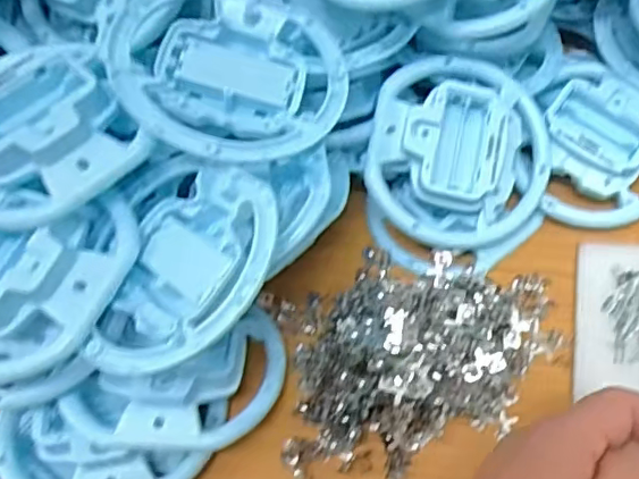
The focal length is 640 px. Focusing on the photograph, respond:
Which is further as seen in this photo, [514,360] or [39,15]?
[39,15]

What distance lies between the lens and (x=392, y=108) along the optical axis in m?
0.348

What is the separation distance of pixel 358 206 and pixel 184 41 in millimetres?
124

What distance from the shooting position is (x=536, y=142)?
13.69 inches

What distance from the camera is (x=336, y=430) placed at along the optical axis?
0.321 meters

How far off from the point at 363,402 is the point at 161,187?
0.479 ft

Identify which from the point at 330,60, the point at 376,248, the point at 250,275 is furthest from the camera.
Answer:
the point at 376,248

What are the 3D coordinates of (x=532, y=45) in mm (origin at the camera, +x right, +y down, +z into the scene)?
(130, -117, 380)

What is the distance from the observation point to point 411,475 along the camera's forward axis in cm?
30.6

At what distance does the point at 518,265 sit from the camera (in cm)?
34.8

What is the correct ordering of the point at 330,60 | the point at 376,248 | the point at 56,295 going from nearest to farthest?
1. the point at 56,295
2. the point at 330,60
3. the point at 376,248

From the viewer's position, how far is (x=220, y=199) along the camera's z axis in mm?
309

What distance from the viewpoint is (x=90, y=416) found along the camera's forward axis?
33.0 centimetres

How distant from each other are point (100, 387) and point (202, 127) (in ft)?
0.445

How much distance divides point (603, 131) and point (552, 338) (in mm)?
124

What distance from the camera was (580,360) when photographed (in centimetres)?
30.4

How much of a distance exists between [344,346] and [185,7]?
0.196 meters

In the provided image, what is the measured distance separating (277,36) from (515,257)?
6.74 inches

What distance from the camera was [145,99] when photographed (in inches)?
12.15

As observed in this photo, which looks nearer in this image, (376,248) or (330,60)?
(330,60)

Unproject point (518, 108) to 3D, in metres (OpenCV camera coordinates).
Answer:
(0.110, -0.073, 0.346)

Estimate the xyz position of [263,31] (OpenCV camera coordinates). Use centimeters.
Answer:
(-2.5, -10.5, 35.0)

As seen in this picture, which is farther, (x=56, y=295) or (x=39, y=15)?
(x=39, y=15)
